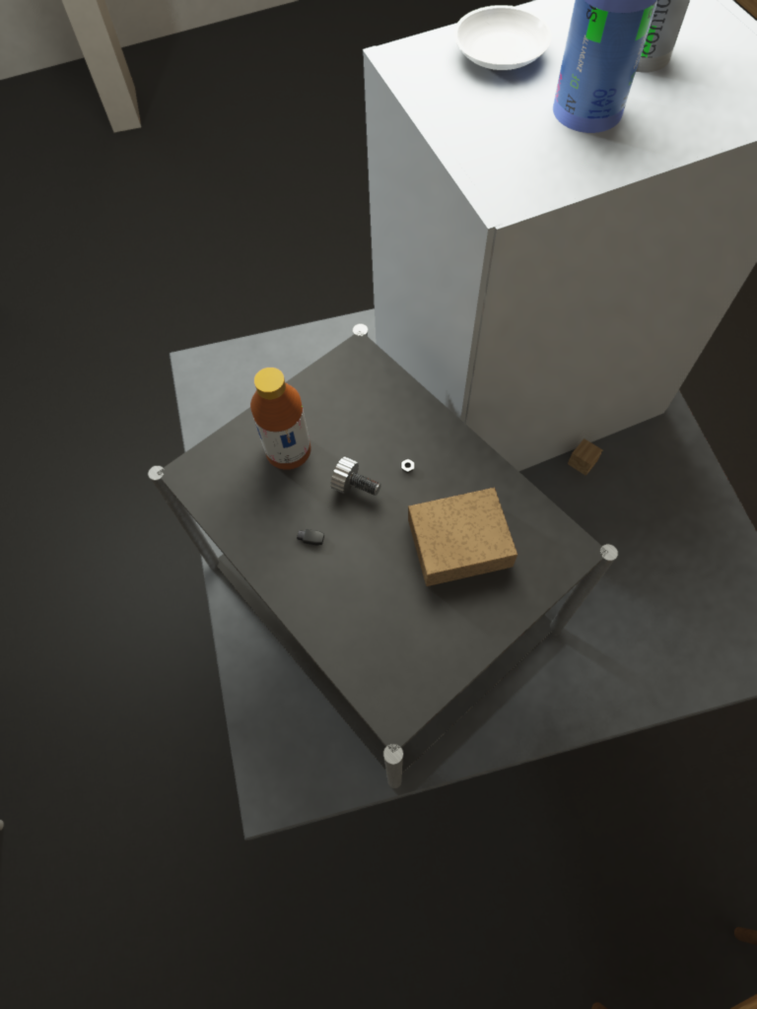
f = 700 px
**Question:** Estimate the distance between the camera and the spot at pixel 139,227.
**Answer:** 2.708 m

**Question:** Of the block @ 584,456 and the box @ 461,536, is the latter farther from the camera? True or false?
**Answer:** false

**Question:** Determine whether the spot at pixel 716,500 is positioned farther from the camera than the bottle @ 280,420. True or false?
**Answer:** true

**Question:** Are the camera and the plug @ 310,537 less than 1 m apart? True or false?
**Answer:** true

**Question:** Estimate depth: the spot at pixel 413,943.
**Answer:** 1.648 m

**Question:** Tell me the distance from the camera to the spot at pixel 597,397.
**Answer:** 1.026 m

